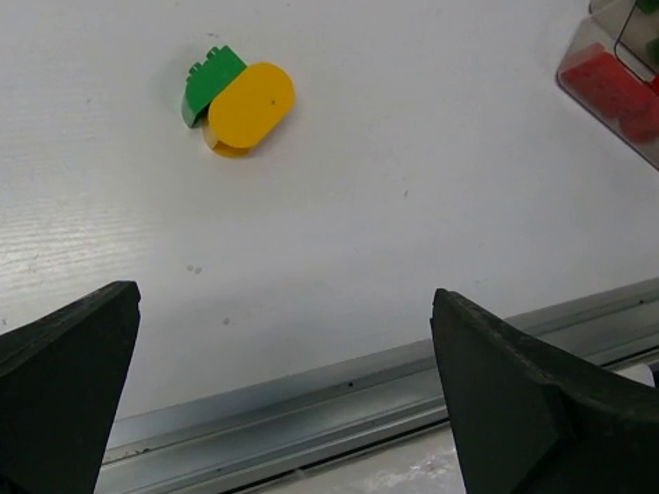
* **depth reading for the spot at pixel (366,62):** 403 mm
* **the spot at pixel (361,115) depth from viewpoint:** 398 mm
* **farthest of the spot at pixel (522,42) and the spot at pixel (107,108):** the spot at pixel (522,42)
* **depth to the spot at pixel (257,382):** 361 mm
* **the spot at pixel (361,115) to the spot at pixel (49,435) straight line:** 337 mm
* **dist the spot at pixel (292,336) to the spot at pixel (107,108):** 192 mm
